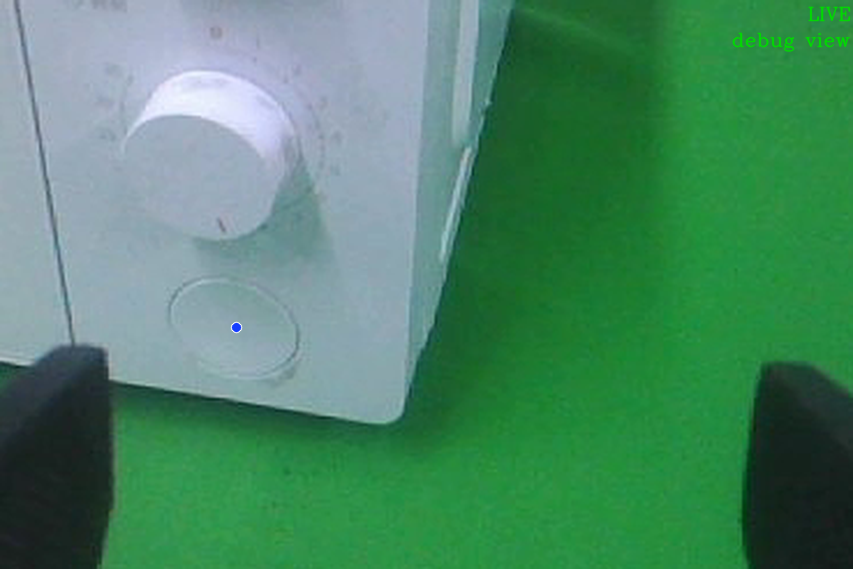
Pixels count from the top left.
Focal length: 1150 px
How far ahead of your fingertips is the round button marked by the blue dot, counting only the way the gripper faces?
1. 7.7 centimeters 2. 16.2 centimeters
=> 2. 16.2 centimeters
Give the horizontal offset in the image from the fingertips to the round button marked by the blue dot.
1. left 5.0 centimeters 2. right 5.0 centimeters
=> 1. left 5.0 centimeters
